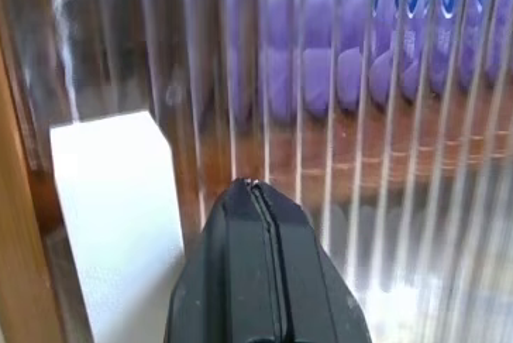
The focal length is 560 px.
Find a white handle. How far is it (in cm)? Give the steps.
Location: (114, 239)
Edge pixels: (78, 277), (182, 256)
Span in the image = sqrt((182 - 78)^2 + (277 - 256)^2) = 106 px
True span ≈ 1.7 cm
Depth = focal length * true span / span in the image = 560 * 1.7 / 106 = 9.0 cm
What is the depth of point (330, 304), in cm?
7.4
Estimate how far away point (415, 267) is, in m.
0.136
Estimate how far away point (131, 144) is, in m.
0.087
